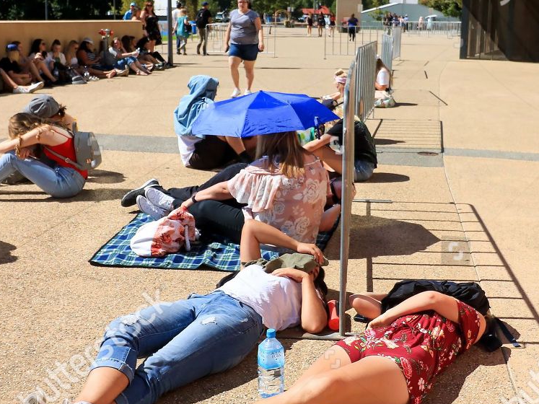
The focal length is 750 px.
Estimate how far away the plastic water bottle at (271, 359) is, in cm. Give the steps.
Endpoints: (270, 328), (270, 397)
Physical size ≈ 33.7 cm
Apparent size = 397 − 328 = 69 px
Distance = focal length × physical size / apparent size = 750 × 33.7 / 69 = 366.3 cm
